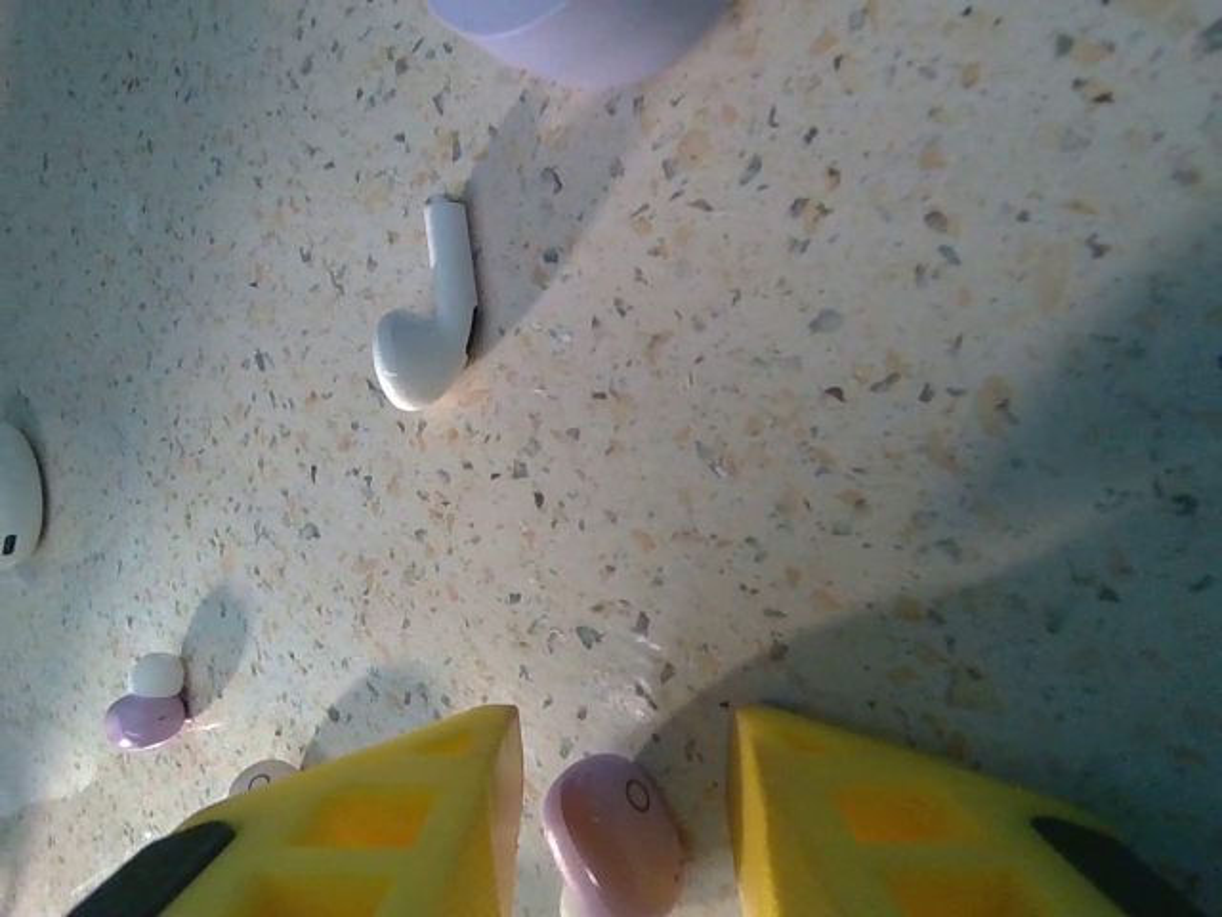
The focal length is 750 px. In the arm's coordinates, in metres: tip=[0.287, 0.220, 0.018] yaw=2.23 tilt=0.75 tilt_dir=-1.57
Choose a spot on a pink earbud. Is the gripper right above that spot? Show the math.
Pink earbud: pixel (615, 837)
Spot straight below the gripper: (665, 721)
Error right in the picture ≈ -0.002 m
Error up in the picture ≈ -0.012 m
Picture right, in the arm's axes = (cos(yaw), sin(yaw)) = (cos(2.23), sin(2.23)) = (-0.612, 0.790)
Picture up, in the arm's axes = (-sin(yaw), cos(yaw)) = (-0.790, -0.612)
Move = error right × picture right + error up × picture up = -0.002 × (-0.612, 0.790) + (-0.012) × (-0.790, -0.612) = (0.011, 0.006) m
New position = tip + move = (0.287, 0.220) + (0.011, 0.006) = (0.298, 0.226) m
Distance to move = √(0.011² + 0.006²) = 0.013 m
Lined up (within 0.02 m)? 0.013 < 0.02, so yes
